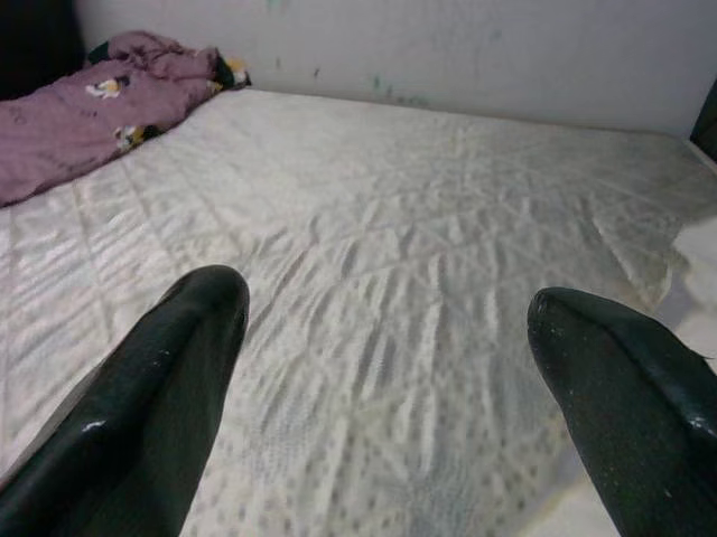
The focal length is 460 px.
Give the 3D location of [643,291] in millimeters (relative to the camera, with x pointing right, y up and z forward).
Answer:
(397, -35, 635)

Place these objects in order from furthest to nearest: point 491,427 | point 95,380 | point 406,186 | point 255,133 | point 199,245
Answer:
point 255,133, point 406,186, point 199,245, point 491,427, point 95,380

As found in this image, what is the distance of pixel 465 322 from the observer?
0.56m

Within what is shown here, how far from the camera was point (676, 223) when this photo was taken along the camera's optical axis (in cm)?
80.1

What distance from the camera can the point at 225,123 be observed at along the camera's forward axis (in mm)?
1124

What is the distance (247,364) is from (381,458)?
0.18 meters

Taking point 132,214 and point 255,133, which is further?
point 255,133

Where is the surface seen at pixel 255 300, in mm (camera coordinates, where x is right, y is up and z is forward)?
(-134, -43, 579)

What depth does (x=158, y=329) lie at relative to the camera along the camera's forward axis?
0.231 ft

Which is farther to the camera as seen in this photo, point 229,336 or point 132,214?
point 132,214

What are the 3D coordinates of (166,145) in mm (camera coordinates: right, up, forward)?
(-425, 265, 991)

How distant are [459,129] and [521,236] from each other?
0.51 meters

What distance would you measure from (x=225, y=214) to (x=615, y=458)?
2.436 ft

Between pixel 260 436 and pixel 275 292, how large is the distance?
213 mm

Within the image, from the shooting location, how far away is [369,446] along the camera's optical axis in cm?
41.7

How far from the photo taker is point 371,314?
0.56m

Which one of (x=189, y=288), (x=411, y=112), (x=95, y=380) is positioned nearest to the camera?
(x=95, y=380)

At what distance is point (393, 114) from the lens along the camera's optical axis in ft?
4.01

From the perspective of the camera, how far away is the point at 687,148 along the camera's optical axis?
1.09m

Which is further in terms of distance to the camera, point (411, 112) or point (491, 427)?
point (411, 112)

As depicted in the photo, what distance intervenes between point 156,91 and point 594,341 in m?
1.34

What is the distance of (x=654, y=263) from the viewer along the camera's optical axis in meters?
0.69

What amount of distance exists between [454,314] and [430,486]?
0.757 feet
